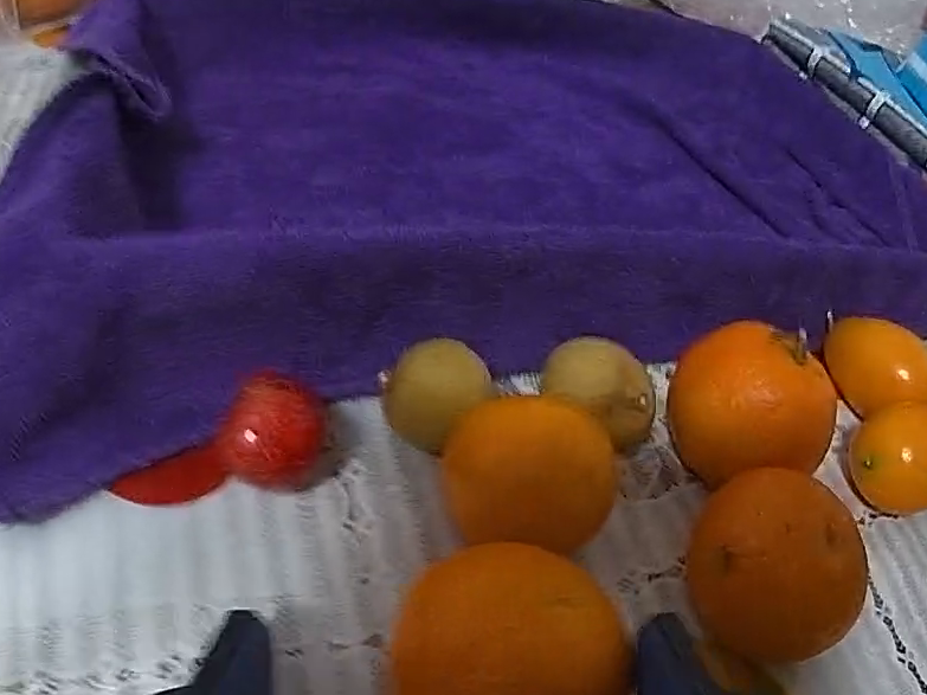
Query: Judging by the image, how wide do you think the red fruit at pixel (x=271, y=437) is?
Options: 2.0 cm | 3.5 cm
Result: 2.0 cm
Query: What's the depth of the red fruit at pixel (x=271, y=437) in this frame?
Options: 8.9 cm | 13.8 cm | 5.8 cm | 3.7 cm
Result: 13.8 cm
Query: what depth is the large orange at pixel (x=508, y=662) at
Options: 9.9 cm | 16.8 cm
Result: 9.9 cm
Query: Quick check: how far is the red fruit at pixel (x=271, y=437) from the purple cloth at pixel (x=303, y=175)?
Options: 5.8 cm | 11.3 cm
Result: 11.3 cm
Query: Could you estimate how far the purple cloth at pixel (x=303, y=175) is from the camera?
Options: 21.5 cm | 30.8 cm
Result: 21.5 cm
